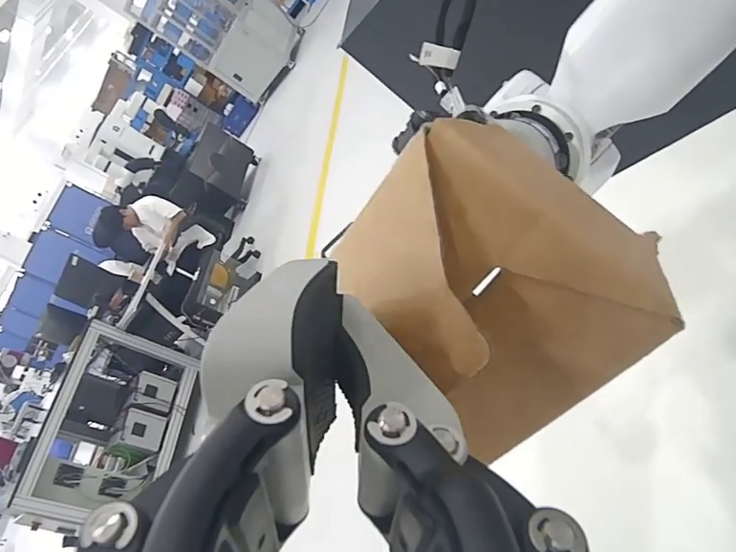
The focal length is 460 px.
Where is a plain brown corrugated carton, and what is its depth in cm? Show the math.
Pixel: (577, 302)
Edge pixels: (406, 147), (598, 388)
Size in the image = sqrt((598 - 406)^2 + (388 - 147)^2) = 308 px
Real size ≈ 8.5 cm
Depth = focal length * real size / size in the image = 460 * 8.5 / 308 = 12.7 cm
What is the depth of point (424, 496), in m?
0.076
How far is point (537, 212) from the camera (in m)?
0.120
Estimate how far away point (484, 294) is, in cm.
13.0
